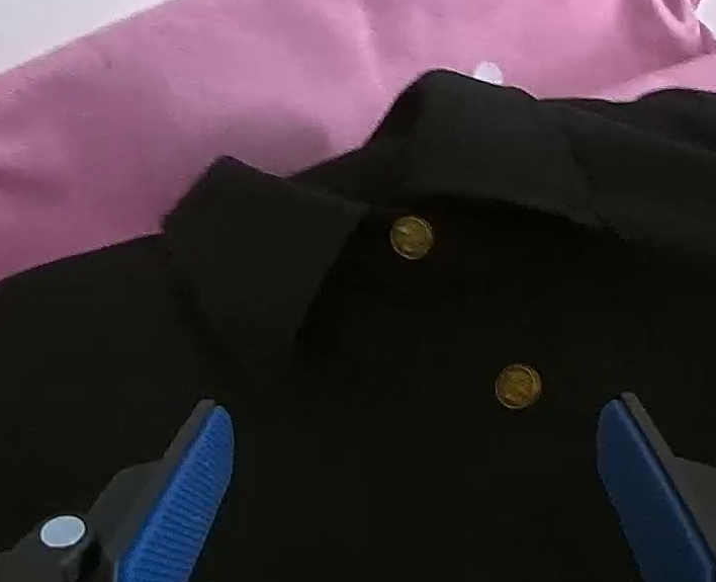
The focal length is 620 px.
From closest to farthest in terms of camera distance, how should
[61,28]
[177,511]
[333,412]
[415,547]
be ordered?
[177,511] < [415,547] < [333,412] < [61,28]

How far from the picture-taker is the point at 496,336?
0.622 ft

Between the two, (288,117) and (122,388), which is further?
(288,117)

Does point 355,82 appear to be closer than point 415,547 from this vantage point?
No

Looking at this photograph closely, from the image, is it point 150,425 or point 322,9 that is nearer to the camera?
point 150,425

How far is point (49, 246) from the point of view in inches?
12.15

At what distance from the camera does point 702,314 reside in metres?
0.179

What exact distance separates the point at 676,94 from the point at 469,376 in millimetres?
168

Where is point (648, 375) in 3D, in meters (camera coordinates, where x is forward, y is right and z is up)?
(0.175, 0.089, -0.027)

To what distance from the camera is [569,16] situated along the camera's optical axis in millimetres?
360

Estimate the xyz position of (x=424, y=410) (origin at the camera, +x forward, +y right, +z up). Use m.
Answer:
(0.183, 0.020, -0.036)

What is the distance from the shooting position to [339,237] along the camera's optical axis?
0.658 feet

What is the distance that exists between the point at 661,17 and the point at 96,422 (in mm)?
424

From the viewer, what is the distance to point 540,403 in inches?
6.98

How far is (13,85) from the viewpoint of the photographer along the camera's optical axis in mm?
265

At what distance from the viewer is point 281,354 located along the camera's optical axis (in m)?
0.191

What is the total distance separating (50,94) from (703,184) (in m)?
0.300

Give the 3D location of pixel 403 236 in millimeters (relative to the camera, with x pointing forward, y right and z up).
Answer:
(205, 15, 18)

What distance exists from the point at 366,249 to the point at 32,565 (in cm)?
15.8

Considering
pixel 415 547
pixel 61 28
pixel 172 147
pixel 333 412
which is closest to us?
pixel 415 547

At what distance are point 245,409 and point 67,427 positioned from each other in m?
0.066

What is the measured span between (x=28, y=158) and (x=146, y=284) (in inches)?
4.66

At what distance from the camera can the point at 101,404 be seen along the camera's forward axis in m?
0.202
